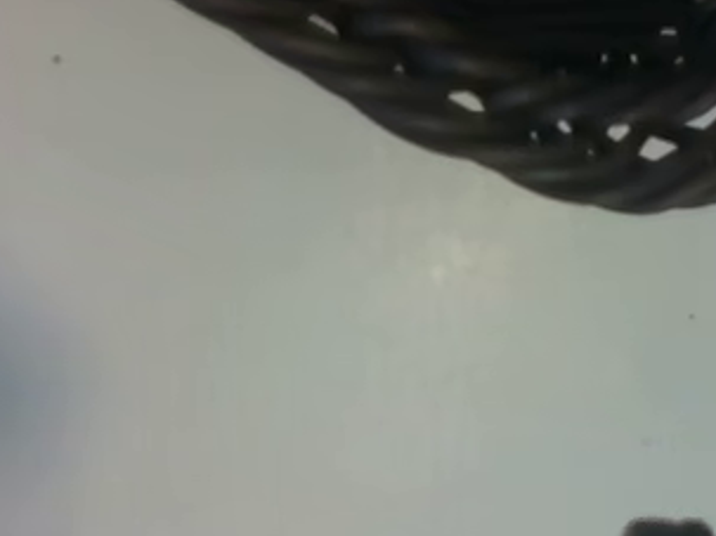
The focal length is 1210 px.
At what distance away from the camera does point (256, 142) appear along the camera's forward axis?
0.585ft

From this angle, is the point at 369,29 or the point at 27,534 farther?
the point at 27,534

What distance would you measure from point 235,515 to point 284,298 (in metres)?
0.037

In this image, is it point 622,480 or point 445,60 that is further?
point 622,480

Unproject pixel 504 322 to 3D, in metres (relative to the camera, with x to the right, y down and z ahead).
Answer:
(0.022, 0.008, 0.178)

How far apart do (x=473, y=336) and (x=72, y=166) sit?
2.52 inches

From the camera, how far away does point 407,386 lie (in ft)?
0.602

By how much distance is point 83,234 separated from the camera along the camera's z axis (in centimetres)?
18.7

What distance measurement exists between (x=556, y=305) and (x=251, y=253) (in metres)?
0.046

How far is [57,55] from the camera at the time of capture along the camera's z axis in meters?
0.181

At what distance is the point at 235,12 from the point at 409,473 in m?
0.093

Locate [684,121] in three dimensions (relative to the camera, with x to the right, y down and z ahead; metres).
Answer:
(0.031, -0.014, 0.111)

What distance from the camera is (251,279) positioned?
0.603ft

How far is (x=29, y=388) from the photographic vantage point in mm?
196

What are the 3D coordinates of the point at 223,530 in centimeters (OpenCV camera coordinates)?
(-2.1, 4.1, 19.6)

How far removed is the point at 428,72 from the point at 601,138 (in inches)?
0.68

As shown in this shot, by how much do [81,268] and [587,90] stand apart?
0.331 ft

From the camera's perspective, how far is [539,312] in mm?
176

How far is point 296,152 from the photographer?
0.582ft

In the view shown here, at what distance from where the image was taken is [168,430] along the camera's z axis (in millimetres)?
193

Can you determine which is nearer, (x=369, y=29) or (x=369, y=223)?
(x=369, y=29)
